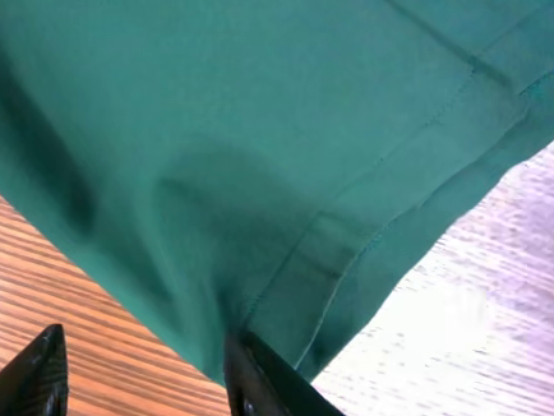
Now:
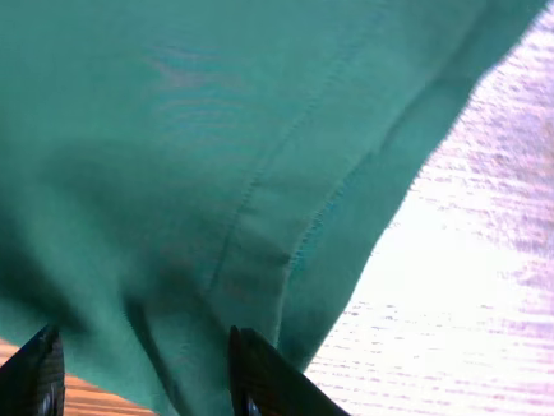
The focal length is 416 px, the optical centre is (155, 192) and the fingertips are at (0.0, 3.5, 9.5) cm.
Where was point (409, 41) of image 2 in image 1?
[459, 130]
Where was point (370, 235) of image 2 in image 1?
[399, 271]
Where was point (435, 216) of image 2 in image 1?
[453, 267]
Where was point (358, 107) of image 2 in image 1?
[410, 171]
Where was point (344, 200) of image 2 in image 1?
[384, 239]
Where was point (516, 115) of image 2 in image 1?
[532, 200]
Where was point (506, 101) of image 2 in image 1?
[526, 188]
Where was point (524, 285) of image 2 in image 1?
[514, 339]
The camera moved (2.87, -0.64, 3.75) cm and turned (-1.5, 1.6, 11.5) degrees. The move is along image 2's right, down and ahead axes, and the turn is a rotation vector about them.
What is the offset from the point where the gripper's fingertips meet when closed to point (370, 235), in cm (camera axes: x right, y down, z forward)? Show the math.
Same point in image 1: (399, 271)
Lens distortion: small
With the camera's turn undone = (399, 271) rotated by (1.5, -1.6, -11.5) degrees = (392, 211)
Shift in y = 211 - 235 = -24 px
Pixels from centre = 211 - 192 = 19 px
Depth = (focal length * move down - pixels from centre * move ahead) / shift = (416 * (-0.64) - 19 * 3.75) / (-24) = (-266.24 - 71.25) / (-24) = -337.49 / (-24) = 14.1 cm
Right of the camera = (x - centre x) * depth / focal length = (370 - 155) * 14.1 / 416 = 7.3 cm
Down from the camera = (y - centre y) * depth / focal length = (235 - 192) * 14.1 / 416 = 1.5 cm
From the fingertips = (right, down, depth) - fingertips = (7.3, 1.5, 14.1) - (0.0, 3.5, 9.5) = (7.3, -2.0, 4.6) cm
If I closed now, would that point be between the fingertips? no
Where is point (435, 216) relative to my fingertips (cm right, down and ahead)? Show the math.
Same point in image 1: (453, 267)
Lens distortion: small
With the camera's turn undone = (453, 267) rotated by (1.5, -1.6, -11.5) degrees = (443, 196)
Shift in y = 196 - 216 = -20 px
Pixels from centre = 196 - 192 = 4 px
Depth = (focal length * move down - pixels from centre * move ahead) / shift = (416 * (-0.64) - 4 * 3.75) / (-20) = (-266.24 - 15) / (-20) = -281.24 / (-20) = 14.1 cm
Right of the camera = (x - centre x) * depth / focal length = (435 - 155) * 14.1 / 416 = 9.5 cm
Down from the camera = (y - centre y) * depth / focal length = (216 - 192) * 14.1 / 416 = 0.8 cm
From the fingertips = (right, down, depth) - fingertips = (9.5, 0.8, 14.1) - (0.0, 3.5, 9.5) = (9.5, -2.7, 4.6) cm
If I closed now, would that point be between the fingertips? no
